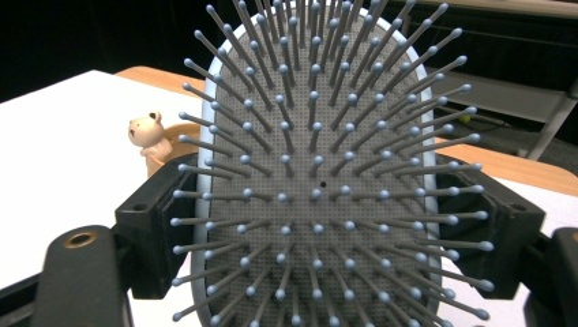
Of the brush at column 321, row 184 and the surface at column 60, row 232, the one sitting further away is the surface at column 60, row 232.
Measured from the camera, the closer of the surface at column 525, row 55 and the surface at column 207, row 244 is the surface at column 207, row 244.
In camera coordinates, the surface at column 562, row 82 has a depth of 1.295m.
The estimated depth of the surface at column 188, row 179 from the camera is 0.084m.
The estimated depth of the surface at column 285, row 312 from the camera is 0.083m.
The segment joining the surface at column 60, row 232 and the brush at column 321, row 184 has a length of 0.289m.
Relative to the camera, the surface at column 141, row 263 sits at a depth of 0.069m.
